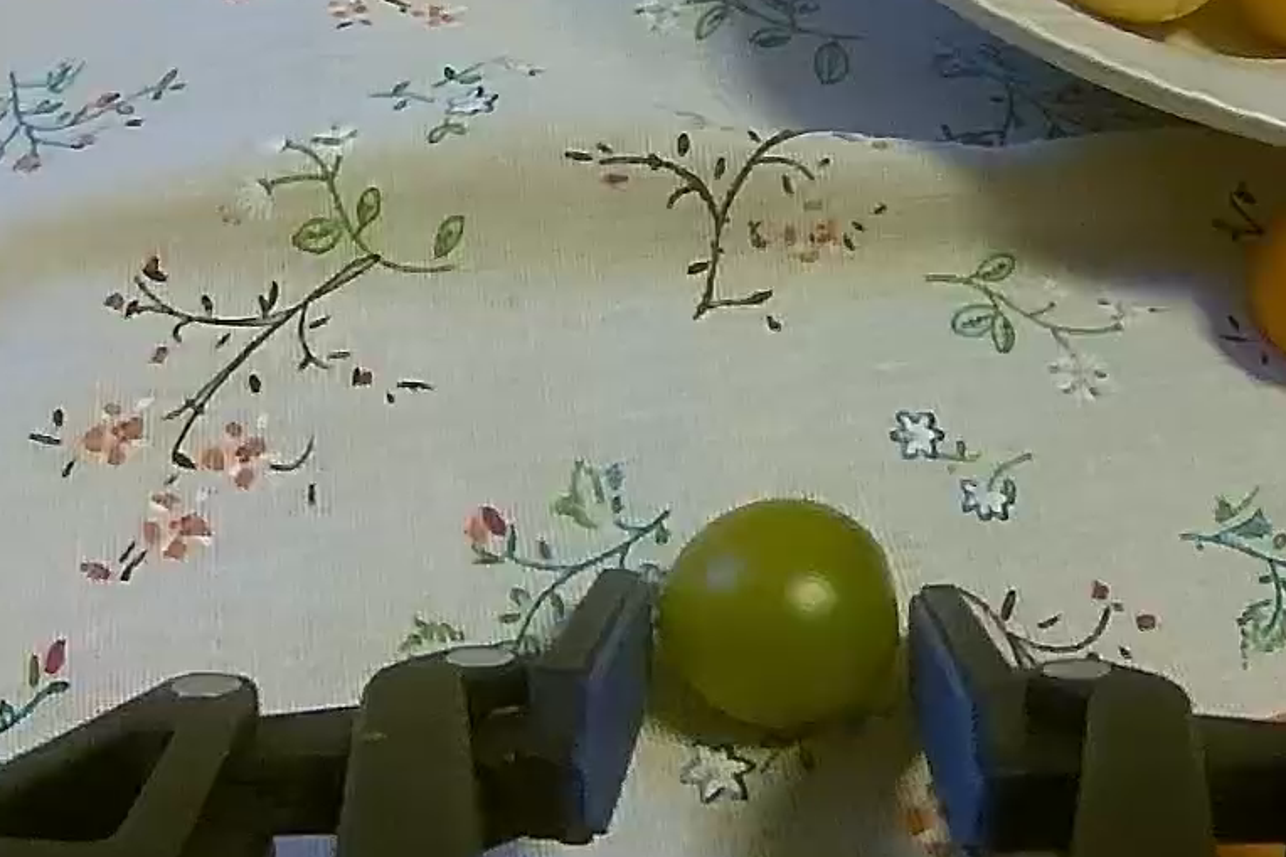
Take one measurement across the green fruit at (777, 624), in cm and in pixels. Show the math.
Real span ≈ 2.9 cm
Edge pixels: (777, 500), (777, 731)
Apparent span = 731 - 500 = 231 px
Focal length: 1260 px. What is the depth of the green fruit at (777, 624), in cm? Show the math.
Distance from the camera = focal length × real span / apparent span = 1260 × 2.9 / 231 = 15.8 cm
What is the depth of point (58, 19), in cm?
23.6
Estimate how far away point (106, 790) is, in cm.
8.0
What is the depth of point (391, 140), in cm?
20.2
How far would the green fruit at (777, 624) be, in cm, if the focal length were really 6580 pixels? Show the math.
Distance from the camera = focal length × real span / apparent span = 6580 × 2.9 / 231 = 82.6 cm
